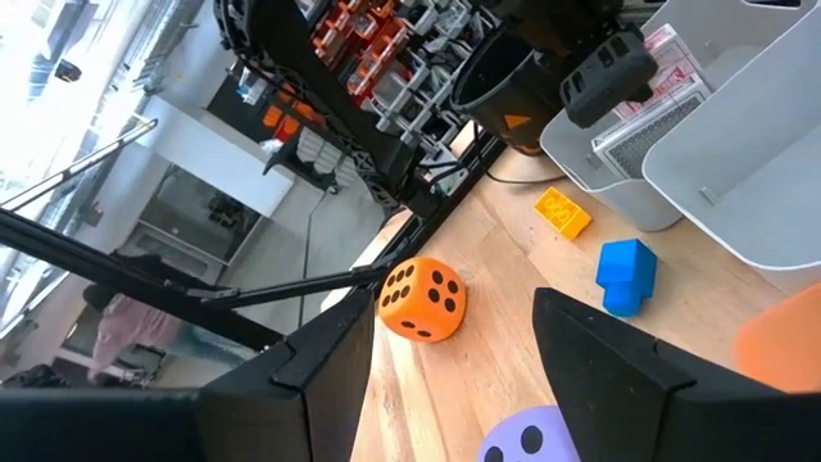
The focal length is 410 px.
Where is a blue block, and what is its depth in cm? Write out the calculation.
Pixel: (625, 276)
Endpoints: (597, 277), (654, 277)
Apparent size = 654 - 597 = 57 px
True size: about 4.4 cm
Depth = focal length * true size / apparent size = 410 * 4.4 / 57 = 31.6 cm
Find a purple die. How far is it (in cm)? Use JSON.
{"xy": [531, 435], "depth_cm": 25.9}
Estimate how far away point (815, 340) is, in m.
0.201
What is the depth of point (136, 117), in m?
4.492
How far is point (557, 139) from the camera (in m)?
0.419
